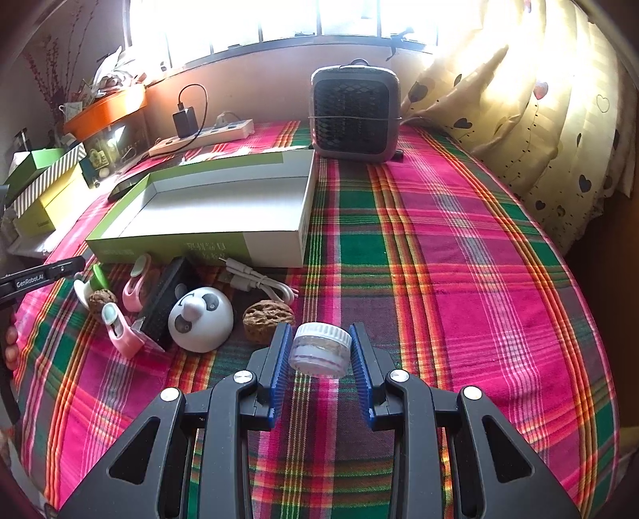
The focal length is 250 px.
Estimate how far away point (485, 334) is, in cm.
13.2
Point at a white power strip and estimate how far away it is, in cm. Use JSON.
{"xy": [238, 130], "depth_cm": 41.5}
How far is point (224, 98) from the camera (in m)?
0.491
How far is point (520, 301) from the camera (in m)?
0.145
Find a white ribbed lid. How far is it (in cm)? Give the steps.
Position in the image: (322, 330)
Endpoints: (297, 328), (351, 339)
Span in the image = sqrt((351 - 297)**2 + (339 - 328)**2) = 55 px
True span ~ 2.4 cm
Distance from the camera = focal length * true span / span in the image = 250 * 2.4 / 55 = 10.9 cm
